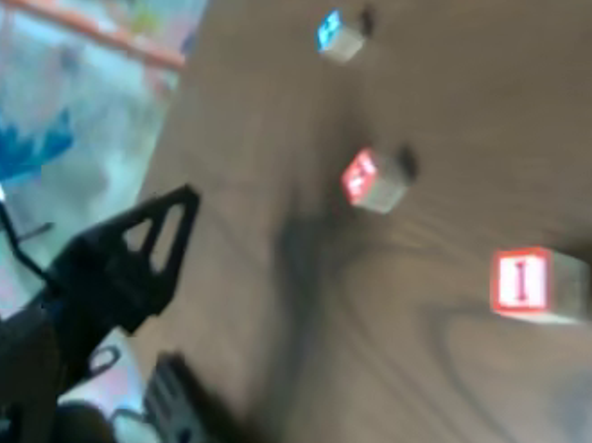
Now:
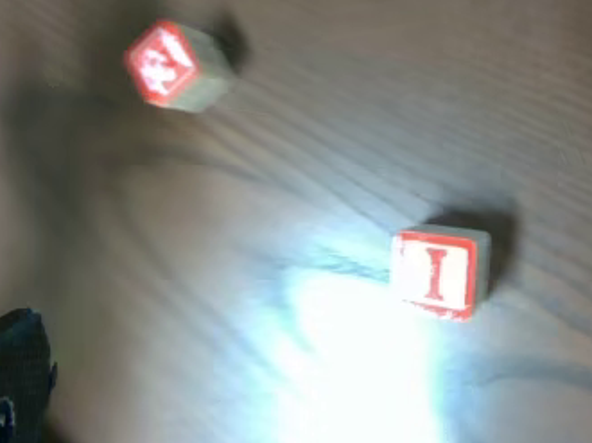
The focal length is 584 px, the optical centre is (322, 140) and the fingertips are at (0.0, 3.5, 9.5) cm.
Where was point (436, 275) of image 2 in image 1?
[521, 282]
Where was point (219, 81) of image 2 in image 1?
[400, 188]
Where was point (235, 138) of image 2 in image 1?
[410, 226]
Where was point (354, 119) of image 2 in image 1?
[484, 195]
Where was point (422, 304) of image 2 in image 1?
[512, 307]
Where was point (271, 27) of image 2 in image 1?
[432, 148]
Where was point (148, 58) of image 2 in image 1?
[352, 175]
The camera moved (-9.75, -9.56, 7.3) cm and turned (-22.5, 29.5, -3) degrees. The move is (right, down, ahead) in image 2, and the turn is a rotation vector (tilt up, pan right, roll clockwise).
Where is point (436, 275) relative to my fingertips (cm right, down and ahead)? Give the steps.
Same point in image 1: (521, 282)
Lens distortion: small
Without the rotation = (521, 282) rotated by (22.5, -29.5, 3) degrees = (206, 45)
Parallax in x = 206 - 436 = -230 px
Pixels from centre = 206 - 322 = -116 px
Depth = (focal length * move right - pixels from centre * move ahead) / parallax = (584 * (-9.75) - (-116) * 7.3) / (-230) = (-5694 - (-846.8)) / (-230) = -4847.2 / (-230) = 21.1 cm
Right of the camera = (x - centre x) * depth / focal length = (436 - 322) * 21.1 / 584 = 4.1 cm
Down from the camera = (y - centre y) * depth / focal length = (275 - 140) * 21.1 / 584 = 4.9 cm
From the fingertips = (right, down, depth) - fingertips = (4.1, 4.9, 21.1) - (0.0, 3.5, 9.5) = (4.1, 1.4, 11.6) cm
If I closed now, would that point be between the fingertips? no
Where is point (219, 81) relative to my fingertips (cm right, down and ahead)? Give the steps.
Same point in image 1: (400, 188)
Lens distortion: small
Without the rotation = (400, 188) rotated by (22.5, -29.5, 3) degrees = (83, -62)
Parallax in y = -62 - 81 = -143 px
Pixels from centre = -62 - 140 = -202 px
Depth = (focal length * move down - pixels from centre * move ahead) / parallax = (584 * (-9.56) - (-202) * 7.3) / (-143) = (-5583.04 - (-1474.6)) / (-143) = -4108.44 / (-143) = 28.7 cm
Right of the camera = (x - centre x) * depth / focal length = (219 - 322) * 28.7 / 584 = -5.1 cm
Down from the camera = (y - centre y) * depth / focal length = (81 - 140) * 28.7 / 584 = -2.9 cm
From the fingertips = (right, down, depth) - fingertips = (-5.1, -2.9, 28.7) - (0.0, 3.5, 9.5) = (-5.1, -6.4, 19.2) cm
If I closed now, would that point be between the fingertips? no
